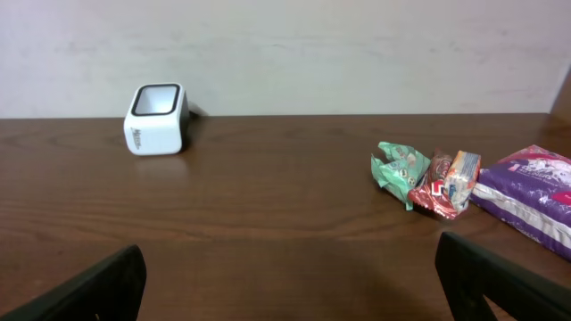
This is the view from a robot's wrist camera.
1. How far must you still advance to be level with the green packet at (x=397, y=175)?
24.4 cm
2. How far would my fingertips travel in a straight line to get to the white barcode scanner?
41.4 cm
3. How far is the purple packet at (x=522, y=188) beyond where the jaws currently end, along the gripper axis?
19.8 cm
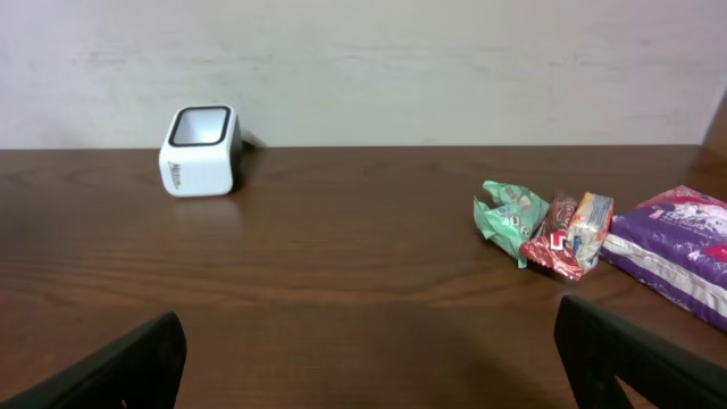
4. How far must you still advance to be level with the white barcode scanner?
36.0 cm
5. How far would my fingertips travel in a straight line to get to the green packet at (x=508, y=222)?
29.9 cm
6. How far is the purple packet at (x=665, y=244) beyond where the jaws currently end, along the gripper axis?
19.5 cm
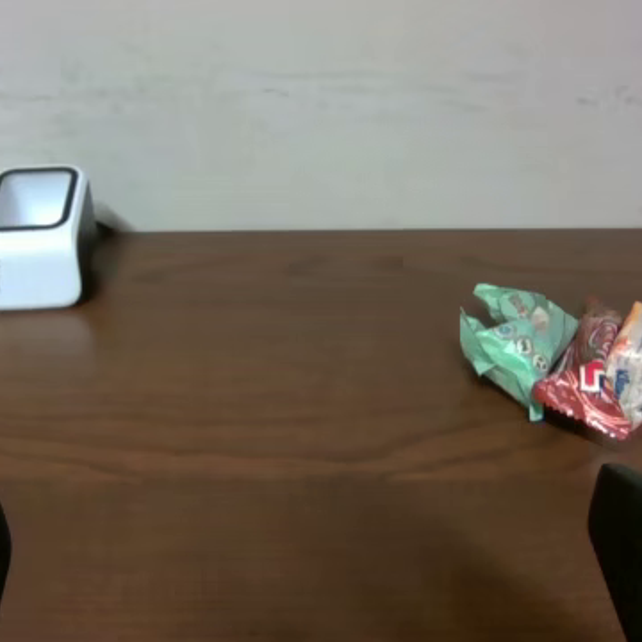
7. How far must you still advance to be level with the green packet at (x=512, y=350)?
24.4 cm
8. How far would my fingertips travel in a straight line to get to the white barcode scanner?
41.8 cm
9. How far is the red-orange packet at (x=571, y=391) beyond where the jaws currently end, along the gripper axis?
20.7 cm
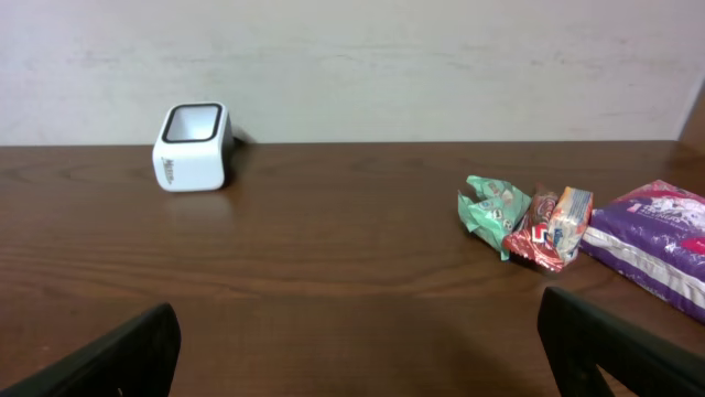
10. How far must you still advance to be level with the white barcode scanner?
35.6 cm
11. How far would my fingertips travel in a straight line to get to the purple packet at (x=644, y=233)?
33.5 cm
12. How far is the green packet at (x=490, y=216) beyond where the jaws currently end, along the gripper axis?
24.4 cm
